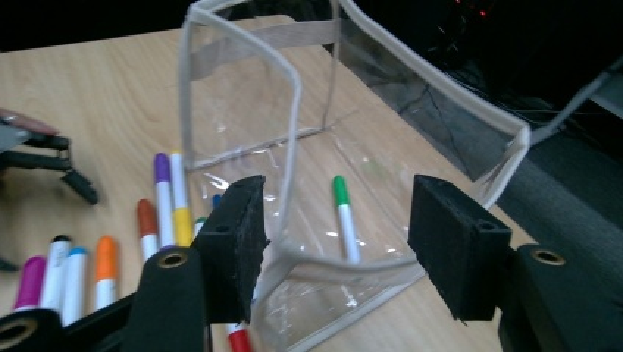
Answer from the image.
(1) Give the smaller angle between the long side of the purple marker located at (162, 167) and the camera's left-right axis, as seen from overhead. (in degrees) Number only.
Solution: 73
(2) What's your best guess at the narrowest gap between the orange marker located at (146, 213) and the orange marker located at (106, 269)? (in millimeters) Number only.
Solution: 22
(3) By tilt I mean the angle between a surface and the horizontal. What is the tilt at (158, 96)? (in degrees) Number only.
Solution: 0
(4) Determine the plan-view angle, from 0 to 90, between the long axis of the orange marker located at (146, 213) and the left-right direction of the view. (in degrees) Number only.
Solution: 68
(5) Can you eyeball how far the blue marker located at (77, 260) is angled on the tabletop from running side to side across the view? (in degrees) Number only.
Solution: 71
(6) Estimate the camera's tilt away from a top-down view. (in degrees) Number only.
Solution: 39
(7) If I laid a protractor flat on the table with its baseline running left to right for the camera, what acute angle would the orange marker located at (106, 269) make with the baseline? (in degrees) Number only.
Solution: 70
